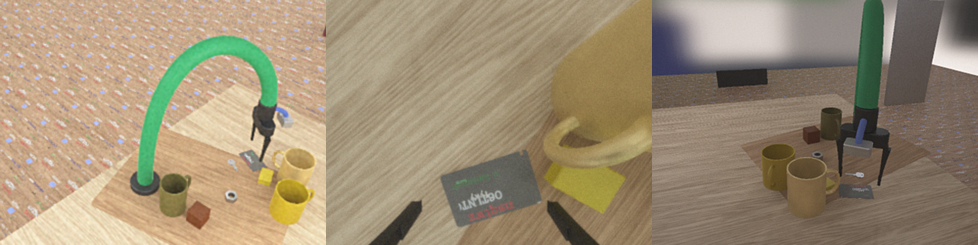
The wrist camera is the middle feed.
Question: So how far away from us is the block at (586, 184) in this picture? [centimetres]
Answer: About 13.4 cm.

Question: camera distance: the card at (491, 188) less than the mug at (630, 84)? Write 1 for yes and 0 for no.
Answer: 0

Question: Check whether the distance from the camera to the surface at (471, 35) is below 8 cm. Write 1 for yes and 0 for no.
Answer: 0

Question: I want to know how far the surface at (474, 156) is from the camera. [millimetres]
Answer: About 151 mm.

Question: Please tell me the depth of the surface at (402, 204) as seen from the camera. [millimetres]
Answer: About 151 mm.

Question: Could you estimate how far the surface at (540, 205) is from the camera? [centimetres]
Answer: About 15.5 cm.

